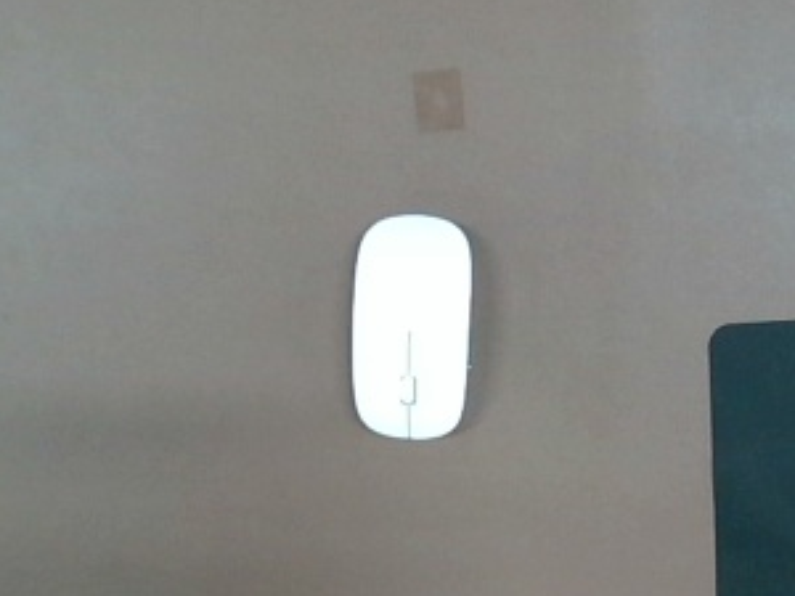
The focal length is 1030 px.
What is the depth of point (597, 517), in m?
0.541
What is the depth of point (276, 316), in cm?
53.2
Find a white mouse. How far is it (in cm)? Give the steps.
Pixel: (412, 343)
Edges: (412, 215), (412, 438)
Span in pixels = 438 - 215 = 223 px
Physical span ≈ 11.3 cm
Distance from the camera = focal length · physical span / span in pixels = 1030 · 11.3 / 223 = 52.2 cm
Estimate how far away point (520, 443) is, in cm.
53.7
